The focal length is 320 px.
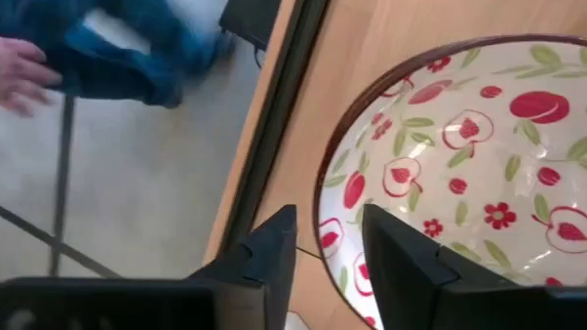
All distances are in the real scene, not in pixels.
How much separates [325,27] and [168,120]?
1161 mm

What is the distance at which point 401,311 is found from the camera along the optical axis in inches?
2.87

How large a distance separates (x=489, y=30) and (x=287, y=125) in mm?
150

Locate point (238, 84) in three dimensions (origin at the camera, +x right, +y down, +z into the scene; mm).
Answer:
(-197, -288, 1134)

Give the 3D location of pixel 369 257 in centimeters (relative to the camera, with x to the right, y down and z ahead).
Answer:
(2.3, 2.8, 9.5)

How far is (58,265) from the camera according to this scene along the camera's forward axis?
1704 millimetres

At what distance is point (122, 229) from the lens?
4.857 ft

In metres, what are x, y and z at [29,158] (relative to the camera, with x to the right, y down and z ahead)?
(-1.315, -0.032, 1.587)

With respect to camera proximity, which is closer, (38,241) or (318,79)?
(318,79)

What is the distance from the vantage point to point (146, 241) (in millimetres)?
1441

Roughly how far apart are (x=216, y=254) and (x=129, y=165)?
1.26 metres

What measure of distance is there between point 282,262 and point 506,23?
0.20 m

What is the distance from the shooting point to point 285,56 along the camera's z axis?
0.24 m

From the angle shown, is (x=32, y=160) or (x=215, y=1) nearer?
(x=215, y=1)

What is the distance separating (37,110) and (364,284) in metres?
1.86

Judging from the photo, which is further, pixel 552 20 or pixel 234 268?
pixel 552 20

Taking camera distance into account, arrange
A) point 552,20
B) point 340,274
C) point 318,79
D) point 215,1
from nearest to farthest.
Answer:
point 340,274, point 552,20, point 318,79, point 215,1

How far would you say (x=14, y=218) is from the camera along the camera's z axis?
66.80 inches

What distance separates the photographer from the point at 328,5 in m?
0.23

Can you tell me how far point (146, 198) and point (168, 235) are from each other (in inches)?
7.36

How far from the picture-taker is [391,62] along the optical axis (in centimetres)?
19.2

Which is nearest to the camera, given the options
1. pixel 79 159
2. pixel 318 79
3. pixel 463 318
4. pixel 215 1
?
pixel 463 318

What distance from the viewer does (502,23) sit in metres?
0.18
